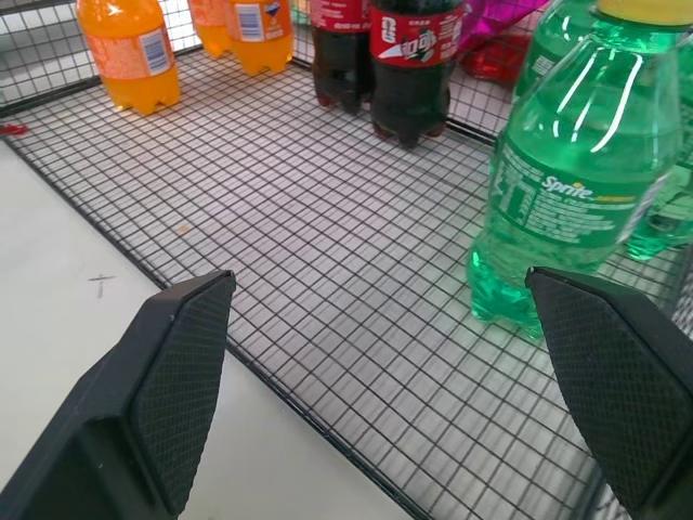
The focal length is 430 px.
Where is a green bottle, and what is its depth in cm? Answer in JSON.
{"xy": [575, 173], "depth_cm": 15.3}
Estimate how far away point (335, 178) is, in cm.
31.0
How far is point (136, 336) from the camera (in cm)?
6.9
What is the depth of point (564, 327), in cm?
8.8
